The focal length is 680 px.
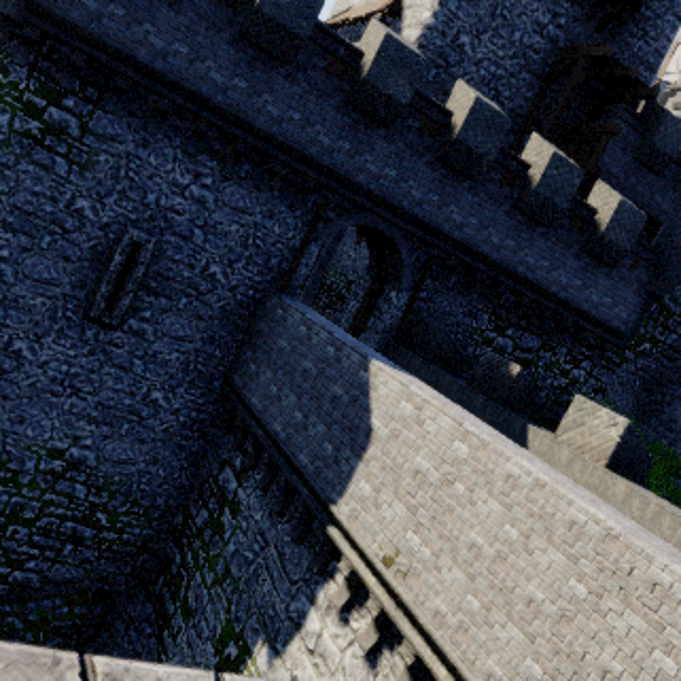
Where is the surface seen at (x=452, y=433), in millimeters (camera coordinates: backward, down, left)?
(-10091, 1350, -1606)

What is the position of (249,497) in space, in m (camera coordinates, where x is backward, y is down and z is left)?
(-15.41, 3.54, 2.12)

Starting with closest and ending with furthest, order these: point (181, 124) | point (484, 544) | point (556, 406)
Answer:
point (484, 544) < point (181, 124) < point (556, 406)

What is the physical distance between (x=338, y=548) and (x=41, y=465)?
27.8 feet

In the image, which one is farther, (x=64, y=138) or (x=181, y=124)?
(x=181, y=124)

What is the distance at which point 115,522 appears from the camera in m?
17.7

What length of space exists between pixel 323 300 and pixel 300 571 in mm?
24783

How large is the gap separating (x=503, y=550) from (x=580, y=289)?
14512 millimetres

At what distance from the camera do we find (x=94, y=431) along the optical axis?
16.7m

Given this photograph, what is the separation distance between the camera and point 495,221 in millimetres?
19378

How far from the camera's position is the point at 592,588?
7.56m

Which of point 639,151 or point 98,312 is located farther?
point 639,151

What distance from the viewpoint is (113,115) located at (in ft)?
48.3

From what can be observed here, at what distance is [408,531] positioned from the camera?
10.1 metres

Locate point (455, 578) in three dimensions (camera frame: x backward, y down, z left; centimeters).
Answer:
(-913, 311, -147)

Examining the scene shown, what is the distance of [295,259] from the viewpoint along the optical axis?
17.5m

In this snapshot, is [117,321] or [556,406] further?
[556,406]

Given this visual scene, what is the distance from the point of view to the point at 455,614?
352 inches

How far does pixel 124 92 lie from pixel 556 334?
585 inches

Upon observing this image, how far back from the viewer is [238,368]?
17.1 meters

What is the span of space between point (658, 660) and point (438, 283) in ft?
45.3

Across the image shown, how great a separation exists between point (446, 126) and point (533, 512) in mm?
12010

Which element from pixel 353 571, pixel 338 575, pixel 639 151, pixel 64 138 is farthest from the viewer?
pixel 639 151
